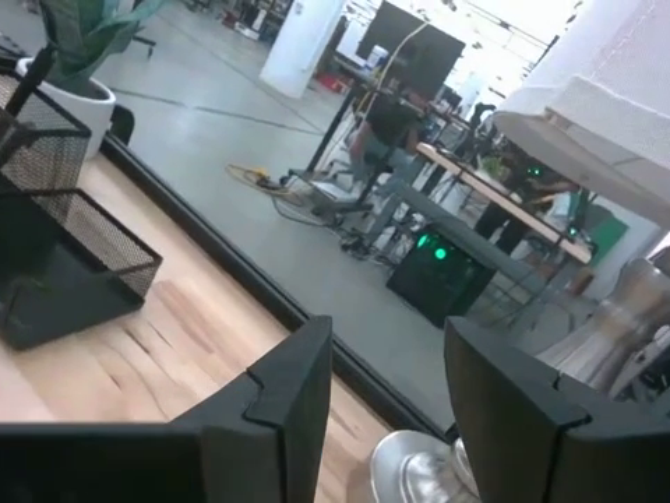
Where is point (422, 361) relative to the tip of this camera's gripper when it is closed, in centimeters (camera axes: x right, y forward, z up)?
(44.5, 225.2, -55.6)

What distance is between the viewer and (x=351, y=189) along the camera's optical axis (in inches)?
139.00

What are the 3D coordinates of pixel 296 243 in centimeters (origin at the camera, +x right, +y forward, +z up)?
(-23.3, 277.9, 4.7)

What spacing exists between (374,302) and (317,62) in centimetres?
300.5

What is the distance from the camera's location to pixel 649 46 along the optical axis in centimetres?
15.7

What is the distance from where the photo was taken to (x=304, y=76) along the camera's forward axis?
15.360 feet

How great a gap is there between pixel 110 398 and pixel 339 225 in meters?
3.043

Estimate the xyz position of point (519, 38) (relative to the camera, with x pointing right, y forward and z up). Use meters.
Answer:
(1.586, 3.820, 1.825)

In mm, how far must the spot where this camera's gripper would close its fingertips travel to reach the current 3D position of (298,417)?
46

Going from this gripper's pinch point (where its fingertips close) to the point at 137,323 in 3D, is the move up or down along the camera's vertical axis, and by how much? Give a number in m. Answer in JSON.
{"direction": "down", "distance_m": 0.038}

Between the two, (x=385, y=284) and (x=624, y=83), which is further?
(x=385, y=284)

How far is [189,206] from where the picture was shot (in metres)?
0.530

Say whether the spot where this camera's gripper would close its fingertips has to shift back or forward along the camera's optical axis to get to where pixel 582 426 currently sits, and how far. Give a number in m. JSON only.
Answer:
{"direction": "back", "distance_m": 0.052}

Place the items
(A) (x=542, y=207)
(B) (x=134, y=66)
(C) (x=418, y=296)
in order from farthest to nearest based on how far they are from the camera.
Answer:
1. (B) (x=134, y=66)
2. (A) (x=542, y=207)
3. (C) (x=418, y=296)

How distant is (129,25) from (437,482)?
0.514m

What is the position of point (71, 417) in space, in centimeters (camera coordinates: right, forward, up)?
(-15.7, 27.1, -9.9)

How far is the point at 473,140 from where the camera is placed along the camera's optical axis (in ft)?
9.940

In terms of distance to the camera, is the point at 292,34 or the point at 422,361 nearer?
the point at 422,361

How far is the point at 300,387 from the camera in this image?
0.069 metres

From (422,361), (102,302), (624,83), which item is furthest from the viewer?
(422,361)

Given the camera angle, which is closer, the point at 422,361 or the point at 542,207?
the point at 422,361

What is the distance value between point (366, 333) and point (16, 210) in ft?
6.737

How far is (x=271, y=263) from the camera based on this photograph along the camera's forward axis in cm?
242.9

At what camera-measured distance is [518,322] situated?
116.63 inches

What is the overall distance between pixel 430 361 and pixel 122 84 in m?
2.993

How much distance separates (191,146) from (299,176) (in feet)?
2.625

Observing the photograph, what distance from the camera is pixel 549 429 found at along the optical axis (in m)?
0.060
